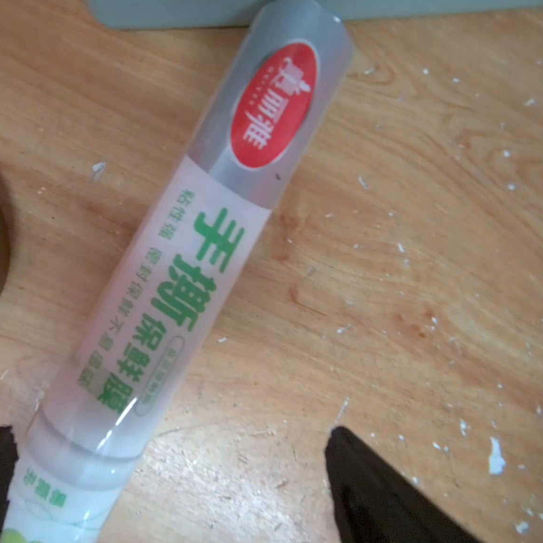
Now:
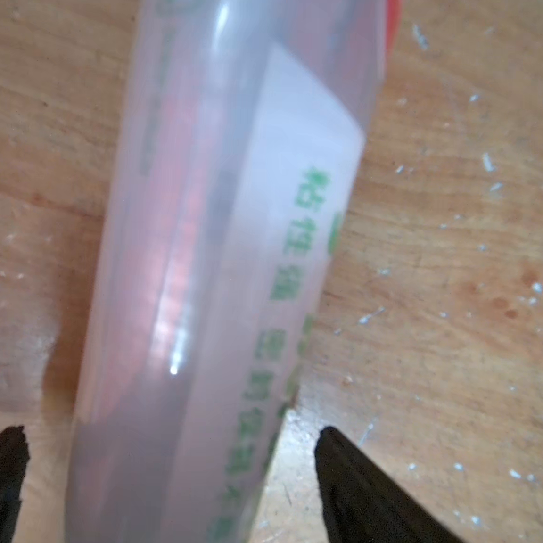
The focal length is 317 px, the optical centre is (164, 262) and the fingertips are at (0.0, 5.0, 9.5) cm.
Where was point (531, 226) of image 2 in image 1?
[427, 284]
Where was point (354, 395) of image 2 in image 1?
[335, 380]
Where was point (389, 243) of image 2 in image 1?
[352, 286]
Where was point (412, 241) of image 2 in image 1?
[364, 286]
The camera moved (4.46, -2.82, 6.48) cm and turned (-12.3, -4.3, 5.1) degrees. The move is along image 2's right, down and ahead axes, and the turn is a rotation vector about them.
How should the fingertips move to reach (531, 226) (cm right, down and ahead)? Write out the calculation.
Same point in image 1: (427, 284)
Lens distortion: small
Corrected for the turn = (427, 284) rotated by (12.3, 4.3, -5.1) degrees = (473, 188)
Shift in x = 473 − 531 = -58 px
Pixels from centre = 473 − 164 = 309 px
Depth = (focal length × move right − pixels from centre × move ahead) ÷ shift = (317 × 4.46 − 309 × 6.48) ÷ (-58) = (1413.82 − 2002.32) ÷ (-58) = -588.5 ÷ (-58) = 10.1 cm
Right of the camera = (x − centre x) × depth ÷ focal length = (531 − 164) × 10.1 ÷ 317 = 11.7 cm
Down from the camera = (y − centre y) × depth ÷ focal length = (226 − 262) × 10.1 ÷ 317 = -1.1 cm
Offset = (right, down, depth) − fingertips = (11.7, -1.1, 10.1) − (0.0, 5.0, 9.5) = (11.7, -6.1, 0.6) cm
Between the fingers? no
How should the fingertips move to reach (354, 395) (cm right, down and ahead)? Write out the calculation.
Same point in image 1: (335, 380)
Lens distortion: small
Corrected for the turn = (335, 380) rotated by (12.3, 4.3, -5.1) degrees = (364, 294)
Shift in y = 294 − 395 = -101 px
Pixels from centre = 294 − 262 = 32 px
Depth = (focal length × move down − pixels from centre × move ahead) ÷ shift = (317 × (-2.82) − 32 × 6.48) ÷ (-101) = (-893.94 − 207.36) ÷ (-101) = -1101.3 ÷ (-101) = 10.9 cm
Right of the camera ≈ 6.5 cm
Down from the camera ≈ 4.3 cm
Offset = (right, down, depth) − fingertips = (6.5, 4.3, 10.9) − (0.0, 5.0, 9.5) = (6.5, -0.7, 1.4) cm
Between the fingers? no
